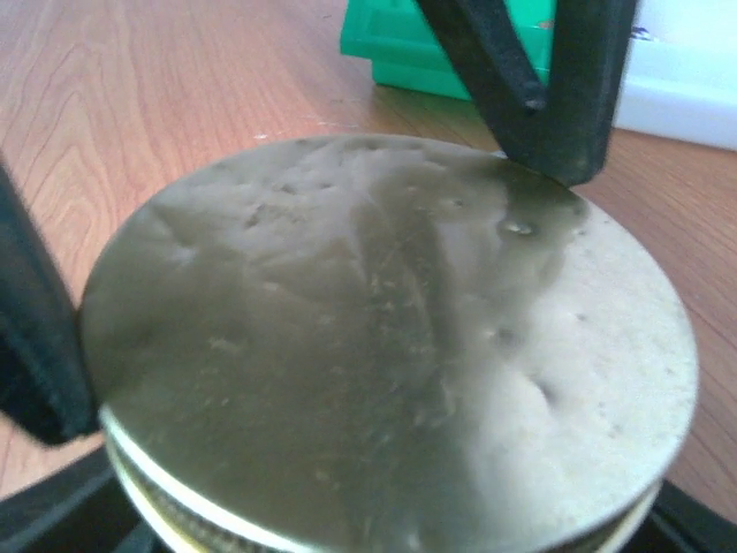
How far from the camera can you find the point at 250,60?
11.98 inches

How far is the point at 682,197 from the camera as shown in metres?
0.196

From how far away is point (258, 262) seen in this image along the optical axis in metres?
0.064

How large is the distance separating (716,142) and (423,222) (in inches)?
8.87

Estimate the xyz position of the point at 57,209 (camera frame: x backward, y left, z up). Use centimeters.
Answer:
(-18.4, 12.9, 2.8)

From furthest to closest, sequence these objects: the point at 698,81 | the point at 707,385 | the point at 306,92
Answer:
the point at 306,92, the point at 698,81, the point at 707,385

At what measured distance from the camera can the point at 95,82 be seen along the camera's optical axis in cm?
27.5

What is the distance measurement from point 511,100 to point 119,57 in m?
0.320

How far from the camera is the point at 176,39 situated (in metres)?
0.332

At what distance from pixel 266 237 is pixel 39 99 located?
0.274 meters

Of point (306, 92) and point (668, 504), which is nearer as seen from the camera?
point (668, 504)

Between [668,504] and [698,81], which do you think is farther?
[698,81]

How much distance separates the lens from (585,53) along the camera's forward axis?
0.232 feet

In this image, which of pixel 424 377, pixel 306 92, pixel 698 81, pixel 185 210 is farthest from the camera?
pixel 306 92

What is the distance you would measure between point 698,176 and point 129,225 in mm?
239

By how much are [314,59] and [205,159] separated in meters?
0.139

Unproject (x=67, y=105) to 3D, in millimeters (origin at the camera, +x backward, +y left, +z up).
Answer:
(-253, 171, 96)

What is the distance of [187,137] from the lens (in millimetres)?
228

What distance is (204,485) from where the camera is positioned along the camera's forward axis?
0.041m

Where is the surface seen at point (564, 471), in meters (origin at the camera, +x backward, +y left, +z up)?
(-0.043, -0.019, -0.019)

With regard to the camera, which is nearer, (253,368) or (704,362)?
(253,368)

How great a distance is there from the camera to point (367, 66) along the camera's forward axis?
0.980 feet
